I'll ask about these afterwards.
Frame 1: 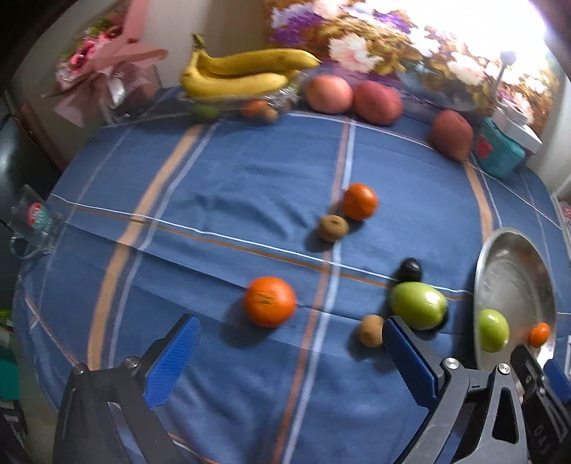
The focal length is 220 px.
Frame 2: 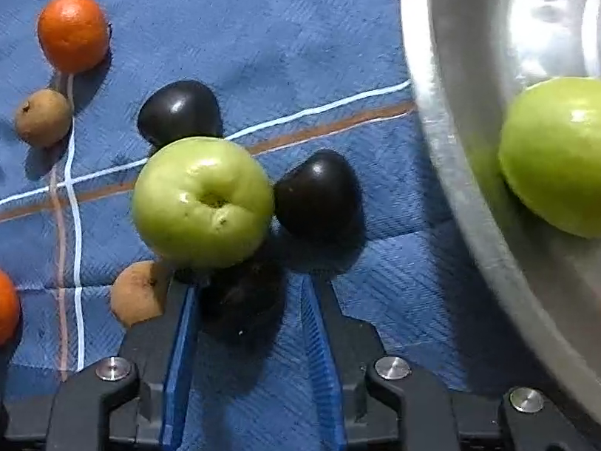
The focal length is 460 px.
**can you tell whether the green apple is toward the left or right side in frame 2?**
Left

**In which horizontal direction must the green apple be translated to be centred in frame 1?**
Left

